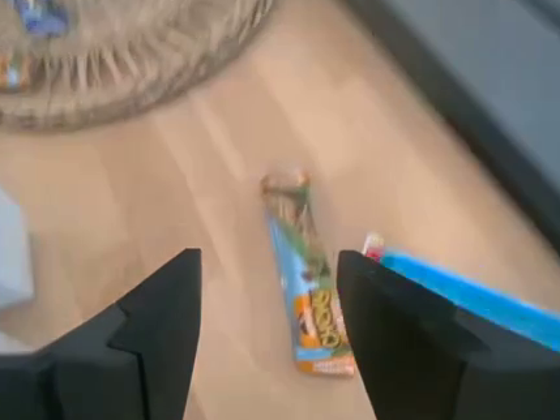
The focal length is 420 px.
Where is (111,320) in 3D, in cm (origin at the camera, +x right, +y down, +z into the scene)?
(-2.8, 1.8, 6.7)

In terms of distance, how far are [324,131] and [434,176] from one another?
0.08 metres

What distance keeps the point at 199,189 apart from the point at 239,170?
1.25 inches

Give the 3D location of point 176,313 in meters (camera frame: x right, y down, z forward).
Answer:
(-0.019, 0.019, 0.076)

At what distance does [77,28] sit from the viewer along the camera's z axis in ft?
1.10

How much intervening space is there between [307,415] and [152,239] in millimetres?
141

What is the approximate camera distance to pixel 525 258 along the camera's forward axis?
28.0cm

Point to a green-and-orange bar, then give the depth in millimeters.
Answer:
(304, 288), 255 millimeters

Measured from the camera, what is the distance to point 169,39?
1.103ft

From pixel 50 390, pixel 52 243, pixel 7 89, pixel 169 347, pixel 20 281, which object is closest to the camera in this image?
pixel 50 390

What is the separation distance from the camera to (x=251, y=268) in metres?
0.27

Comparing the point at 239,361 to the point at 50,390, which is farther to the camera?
the point at 239,361

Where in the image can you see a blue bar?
(483,305)

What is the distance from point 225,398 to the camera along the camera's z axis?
0.763 ft

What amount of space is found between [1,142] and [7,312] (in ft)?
0.43

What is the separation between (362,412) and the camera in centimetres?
23.6

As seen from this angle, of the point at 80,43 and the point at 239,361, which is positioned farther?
the point at 80,43

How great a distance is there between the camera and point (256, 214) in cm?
28.2

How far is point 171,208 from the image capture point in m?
0.28
